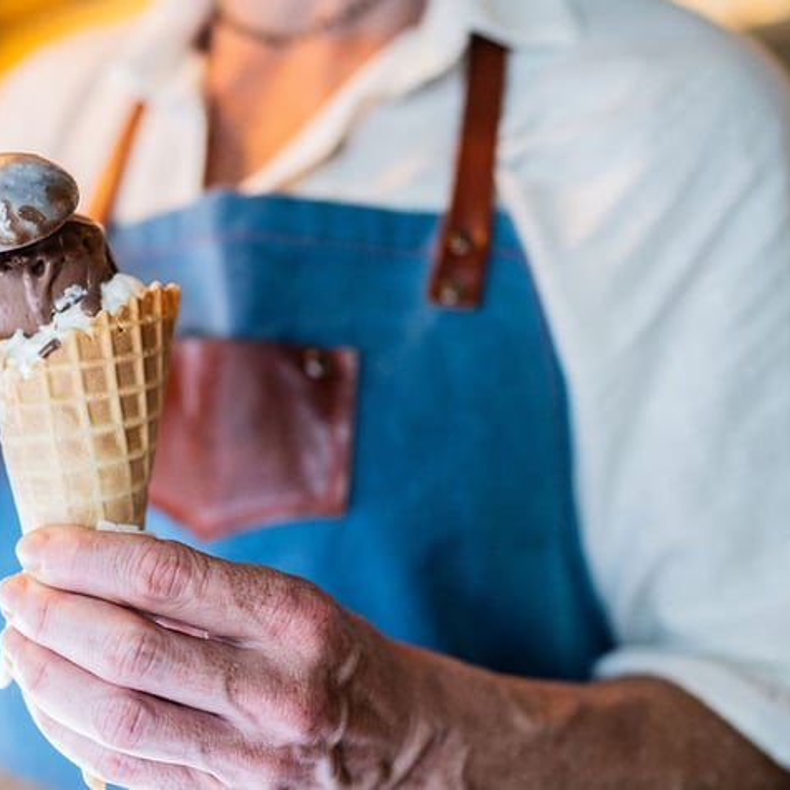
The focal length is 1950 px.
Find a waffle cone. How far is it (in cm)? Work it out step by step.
Pixel: (85, 416)
Opposite edges: (25, 532), (154, 284)
Apparent size = √((154 − 25)² + (532 − 284)²) = 280 px
Actual size ≈ 9.7 cm
Depth = focal length × actual size / apparent size = 1950 × 9.7 / 280 = 67.6 cm
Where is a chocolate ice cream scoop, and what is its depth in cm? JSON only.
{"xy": [40, 280], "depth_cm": 63.6}
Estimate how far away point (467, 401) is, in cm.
91.2
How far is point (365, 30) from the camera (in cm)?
96.0
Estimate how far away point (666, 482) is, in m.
0.87
